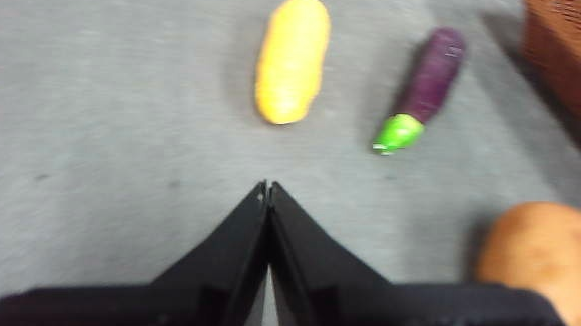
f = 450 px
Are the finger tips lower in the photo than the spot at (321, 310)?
no
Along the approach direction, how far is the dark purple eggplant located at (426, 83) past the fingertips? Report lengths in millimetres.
216 mm
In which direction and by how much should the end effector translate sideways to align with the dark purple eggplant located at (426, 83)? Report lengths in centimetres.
right 12.0 cm
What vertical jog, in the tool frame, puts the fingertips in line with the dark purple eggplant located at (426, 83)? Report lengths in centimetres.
down 3.4 cm
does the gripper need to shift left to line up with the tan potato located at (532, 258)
no
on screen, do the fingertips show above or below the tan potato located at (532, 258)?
above
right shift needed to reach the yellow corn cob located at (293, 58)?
yes
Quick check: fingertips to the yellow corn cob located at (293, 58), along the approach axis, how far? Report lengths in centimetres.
20.0 cm
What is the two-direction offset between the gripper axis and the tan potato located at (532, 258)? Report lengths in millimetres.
right 135 mm, down 83 mm
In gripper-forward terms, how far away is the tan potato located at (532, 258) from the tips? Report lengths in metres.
0.076 m
